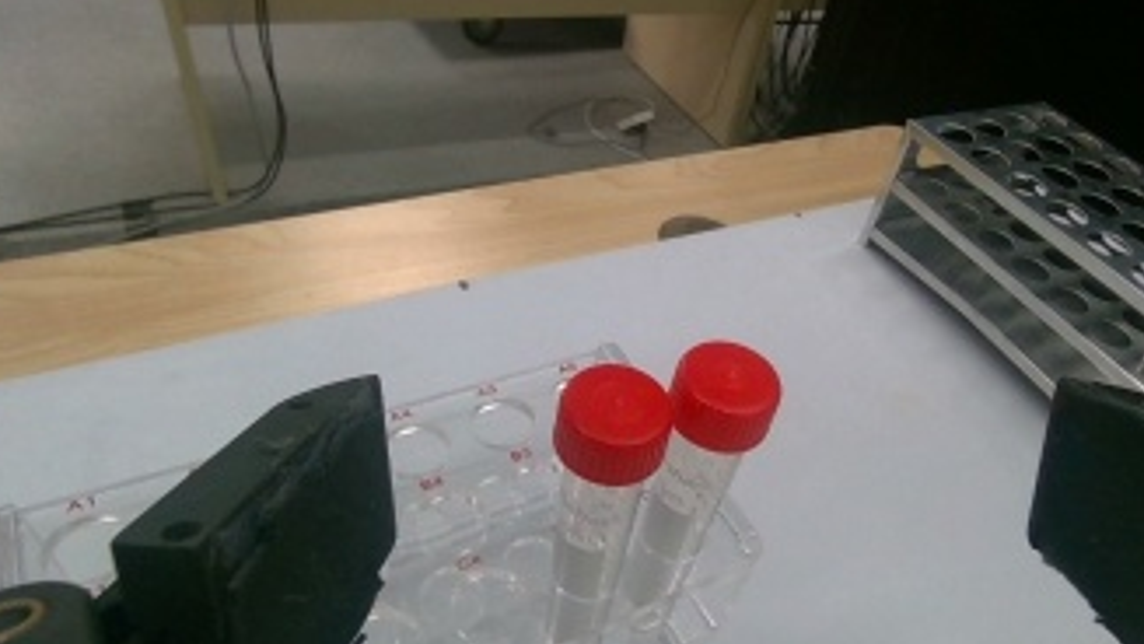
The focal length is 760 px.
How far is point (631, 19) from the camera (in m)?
2.193
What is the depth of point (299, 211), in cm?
149.3
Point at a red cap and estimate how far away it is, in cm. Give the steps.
Location: (613, 418)
Endpoints: (599, 480), (627, 368)
Size in pixels = √((627 - 599)² + (480 - 368)²) = 115 px
Physical size ≈ 2.1 cm
Distance from the camera = focal length × physical size / size in pixels = 760 × 2.1 / 115 = 13.9 cm
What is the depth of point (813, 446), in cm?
31.4
